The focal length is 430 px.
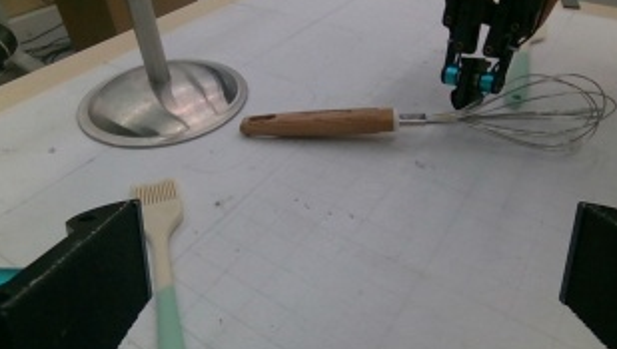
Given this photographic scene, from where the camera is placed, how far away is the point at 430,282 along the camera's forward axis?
0.783 feet

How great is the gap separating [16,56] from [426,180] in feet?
6.193

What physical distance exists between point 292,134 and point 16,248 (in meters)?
0.198

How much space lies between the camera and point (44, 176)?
1.039 feet

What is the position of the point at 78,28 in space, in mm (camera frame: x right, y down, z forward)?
(-850, -539, 1626)

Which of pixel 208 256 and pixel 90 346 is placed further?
pixel 208 256

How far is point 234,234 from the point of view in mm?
270

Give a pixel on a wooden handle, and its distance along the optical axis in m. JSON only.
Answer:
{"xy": [318, 124], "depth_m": 0.330}

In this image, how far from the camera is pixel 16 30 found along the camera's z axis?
196.3cm

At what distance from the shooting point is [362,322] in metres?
0.221

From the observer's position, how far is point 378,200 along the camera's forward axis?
0.952 ft

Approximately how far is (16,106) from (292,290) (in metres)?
0.325

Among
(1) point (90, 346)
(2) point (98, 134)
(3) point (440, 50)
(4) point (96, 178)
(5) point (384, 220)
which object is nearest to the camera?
(1) point (90, 346)

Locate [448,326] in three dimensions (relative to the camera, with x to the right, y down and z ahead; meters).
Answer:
(0.072, 0.078, 0.218)

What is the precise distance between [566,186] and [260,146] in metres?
0.221

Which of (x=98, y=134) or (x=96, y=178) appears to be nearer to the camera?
(x=96, y=178)

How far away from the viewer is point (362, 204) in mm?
287

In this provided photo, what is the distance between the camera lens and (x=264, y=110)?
0.379m
